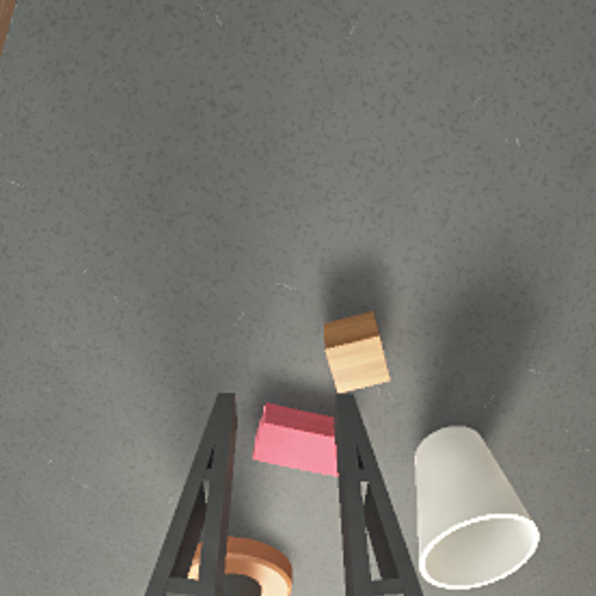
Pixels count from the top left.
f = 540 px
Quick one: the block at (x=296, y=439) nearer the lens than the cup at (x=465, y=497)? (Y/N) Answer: N
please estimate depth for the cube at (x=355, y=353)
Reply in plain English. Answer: Roughly 29 cm from the viewpoint.
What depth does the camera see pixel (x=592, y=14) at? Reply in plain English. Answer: About 23 cm.
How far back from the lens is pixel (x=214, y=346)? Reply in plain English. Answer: Around 32 cm.
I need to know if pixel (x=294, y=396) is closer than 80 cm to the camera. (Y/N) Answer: Y
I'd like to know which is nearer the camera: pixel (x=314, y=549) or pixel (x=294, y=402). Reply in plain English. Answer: Pixel (x=294, y=402) is closer to the camera.
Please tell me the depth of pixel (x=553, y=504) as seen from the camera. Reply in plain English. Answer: About 38 cm from the camera.
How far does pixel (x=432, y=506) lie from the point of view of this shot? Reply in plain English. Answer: That's 29 cm.
